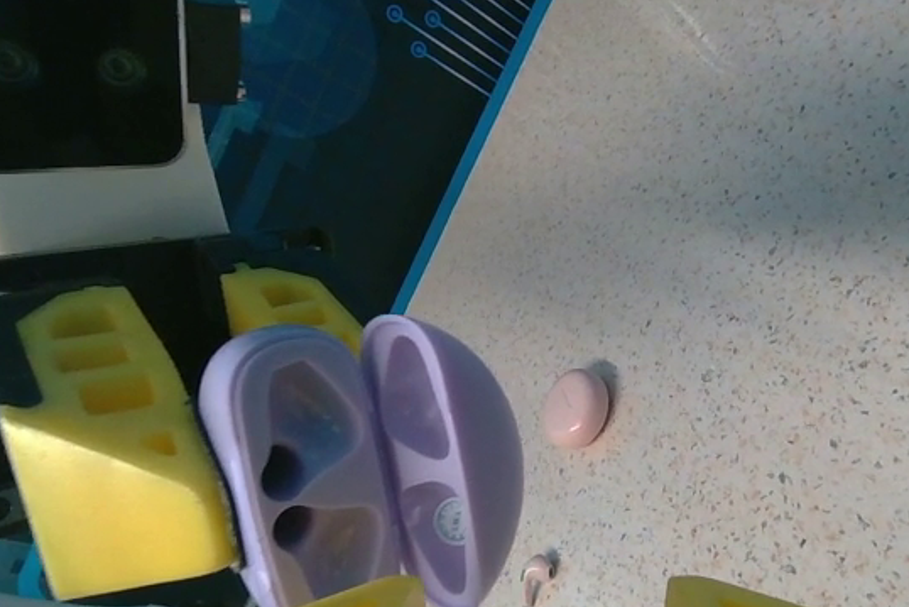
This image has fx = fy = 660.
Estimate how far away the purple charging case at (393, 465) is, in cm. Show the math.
Physical size ≈ 4.4 cm
Opposite edges: (220, 465), (521, 465)
Apparent size = 521 − 220 = 301 px
Depth = focal length × physical size / apparent size = 660 × 4.4 / 301 = 9.6 cm
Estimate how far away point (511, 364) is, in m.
0.505
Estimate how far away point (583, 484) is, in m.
0.388
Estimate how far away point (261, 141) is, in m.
0.699
